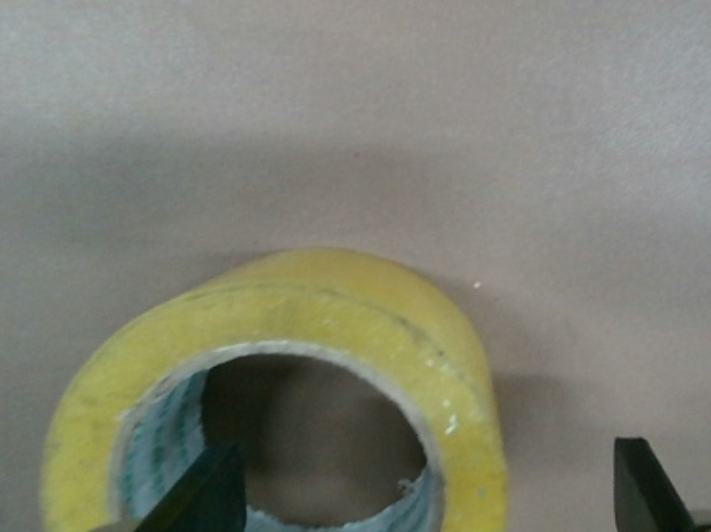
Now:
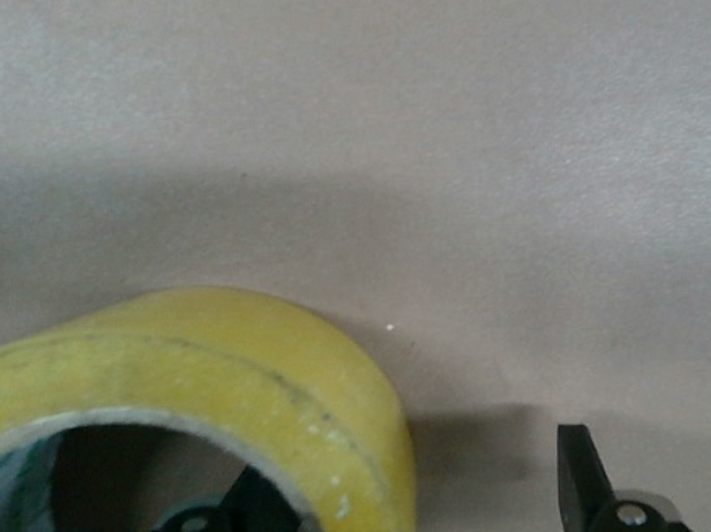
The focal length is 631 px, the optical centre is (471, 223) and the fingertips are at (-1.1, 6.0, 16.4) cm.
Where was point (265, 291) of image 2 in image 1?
[373, 252]
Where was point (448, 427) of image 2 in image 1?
[524, 371]
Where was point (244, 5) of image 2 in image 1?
[357, 8]
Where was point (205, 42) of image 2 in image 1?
[324, 40]
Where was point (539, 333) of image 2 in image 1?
[604, 292]
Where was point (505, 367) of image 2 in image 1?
[574, 321]
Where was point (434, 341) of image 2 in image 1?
[514, 297]
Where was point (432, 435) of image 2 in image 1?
[511, 377]
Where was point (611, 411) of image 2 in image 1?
[665, 361]
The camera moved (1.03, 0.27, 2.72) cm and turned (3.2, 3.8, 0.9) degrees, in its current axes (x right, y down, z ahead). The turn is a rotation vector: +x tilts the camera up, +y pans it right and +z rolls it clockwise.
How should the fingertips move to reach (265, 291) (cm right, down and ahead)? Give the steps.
In image 1: (373, 252)
Lens distortion: small
Without the rotation = (373, 252) rotated by (-3.2, -3.8, -0.9) degrees = (330, 290)
Disparity in x = 330 - 265 = 65 px
Pixels from centre = 330 - 471 = -141 px
Depth = (focal length · move right - pixels from centre · move ahead) / disparity = (631 · 1.03 - (-141) · 2.72) / 65 = (649.93 - (-383.52)) / 65 = 1033.45 / 65 = 15.9 cm
Right of the camera = (x - centre x) · depth / focal length = (265 - 471) · 15.9 / 631 = -5.2 cm
Down from the camera = (y - centre y) · depth / focal length = (291 - 223) · 15.9 / 631 = 1.7 cm
Offset = (right, down, depth) - fingertips = (-5.2, 1.7, 15.9) - (-1.1, 6.0, 16.4) = (-4.1, -4.3, -0.5) cm
Between the fingers? no
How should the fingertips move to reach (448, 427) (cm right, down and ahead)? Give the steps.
In image 1: (524, 371)
Lens distortion: small
Without the rotation = (524, 371) rotated by (-3.2, -3.8, -0.9) degrees = (485, 408)
Disparity in x = 485 - 448 = 37 px
Pixels from centre = 485 - 471 = 14 px
Depth = (focal length · move right - pixels from centre · move ahead) / disparity = (631 · 1.03 - 14 · 2.72) / 37 = (649.93 - 38.08) / 37 = 611.85 / 37 = 16.5 cm
Right of the camera = (x - centre x) · depth / focal length = (448 - 471) · 16.5 / 631 = -0.6 cm
Down from the camera = (y - centre y) · depth / focal length = (427 - 223) · 16.5 / 631 = 5.3 cm
Offset = (right, down, depth) - fingertips = (-0.6, 5.3, 16.5) - (-1.1, 6.0, 16.4) = (0.5, -0.7, 0.1) cm
Between the fingers? yes
